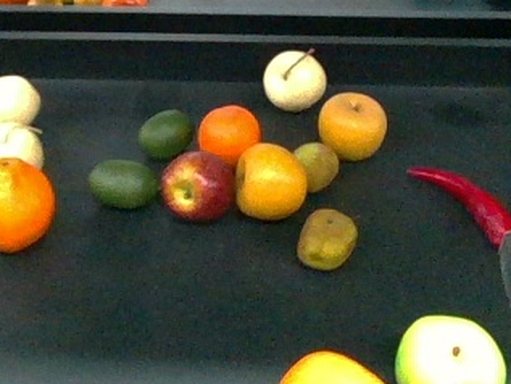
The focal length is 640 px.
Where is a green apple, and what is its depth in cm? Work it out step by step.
Pixel: (448, 368)
Edges: (395, 371), (505, 371)
Apparent size = 505 - 395 = 110 px
Physical size ≈ 8.5 cm
Depth = focal length · physical size / apparent size = 640 · 8.5 / 110 = 49.5 cm
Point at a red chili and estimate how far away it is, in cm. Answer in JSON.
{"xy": [489, 212], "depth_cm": 73.3}
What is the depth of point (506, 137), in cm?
90.6
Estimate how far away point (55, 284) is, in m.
0.663
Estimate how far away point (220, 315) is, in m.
0.627
